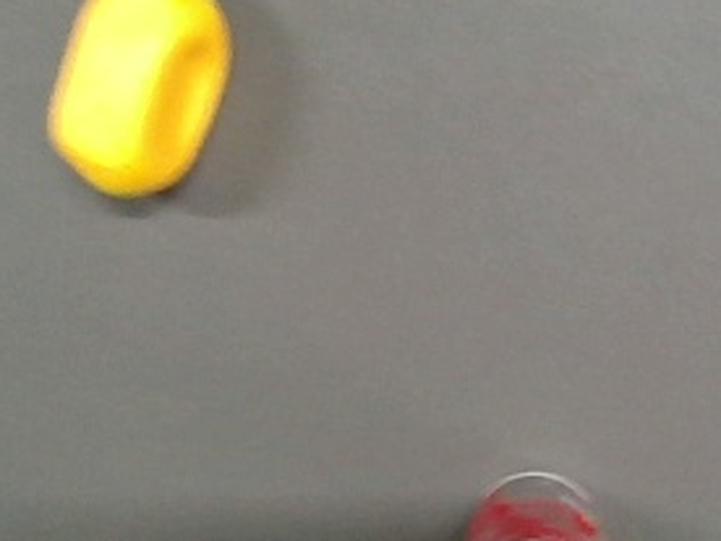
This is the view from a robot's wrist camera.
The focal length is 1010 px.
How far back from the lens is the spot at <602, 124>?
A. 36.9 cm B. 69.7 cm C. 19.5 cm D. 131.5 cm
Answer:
A. 36.9 cm
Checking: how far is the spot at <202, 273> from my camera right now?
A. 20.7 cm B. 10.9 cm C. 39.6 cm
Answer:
C. 39.6 cm
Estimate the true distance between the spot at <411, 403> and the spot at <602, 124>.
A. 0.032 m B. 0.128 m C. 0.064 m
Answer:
B. 0.128 m
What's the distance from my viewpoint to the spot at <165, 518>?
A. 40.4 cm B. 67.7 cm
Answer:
A. 40.4 cm
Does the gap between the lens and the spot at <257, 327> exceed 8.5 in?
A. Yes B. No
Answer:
A. Yes
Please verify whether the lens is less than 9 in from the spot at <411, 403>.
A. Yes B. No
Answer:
B. No
